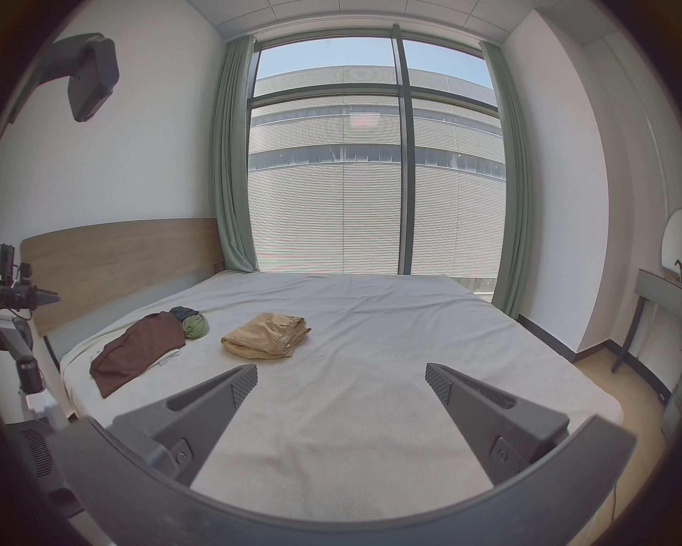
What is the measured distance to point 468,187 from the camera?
4.119ft

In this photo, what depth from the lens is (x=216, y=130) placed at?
3.734 feet

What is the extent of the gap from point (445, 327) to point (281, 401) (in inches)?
25.01

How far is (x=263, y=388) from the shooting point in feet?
1.287

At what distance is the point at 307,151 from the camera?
1381 millimetres

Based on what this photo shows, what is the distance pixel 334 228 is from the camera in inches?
59.80

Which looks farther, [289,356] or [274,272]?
[274,272]

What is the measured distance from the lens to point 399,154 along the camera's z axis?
4.462 ft

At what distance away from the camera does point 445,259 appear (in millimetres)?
1428

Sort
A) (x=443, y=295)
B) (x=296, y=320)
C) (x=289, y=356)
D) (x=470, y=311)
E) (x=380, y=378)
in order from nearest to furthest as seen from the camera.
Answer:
1. (x=380, y=378)
2. (x=289, y=356)
3. (x=296, y=320)
4. (x=470, y=311)
5. (x=443, y=295)

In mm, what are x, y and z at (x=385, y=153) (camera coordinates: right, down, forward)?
(386, -1020, 1365)

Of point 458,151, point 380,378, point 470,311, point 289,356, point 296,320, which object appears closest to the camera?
point 380,378

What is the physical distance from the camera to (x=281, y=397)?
37.2 cm

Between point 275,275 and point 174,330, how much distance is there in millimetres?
921

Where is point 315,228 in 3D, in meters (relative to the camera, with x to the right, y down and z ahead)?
(-0.205, -0.378, 1.518)

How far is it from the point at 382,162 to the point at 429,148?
0.416 metres

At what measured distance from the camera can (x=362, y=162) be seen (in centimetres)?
139.4

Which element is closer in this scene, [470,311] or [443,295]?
[470,311]

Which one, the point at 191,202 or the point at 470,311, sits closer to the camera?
the point at 470,311

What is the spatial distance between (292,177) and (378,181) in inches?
28.70

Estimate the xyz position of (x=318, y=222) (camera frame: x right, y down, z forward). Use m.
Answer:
(-0.177, -0.430, 1.506)

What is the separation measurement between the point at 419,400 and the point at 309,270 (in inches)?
53.99

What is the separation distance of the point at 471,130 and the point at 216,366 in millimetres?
2283
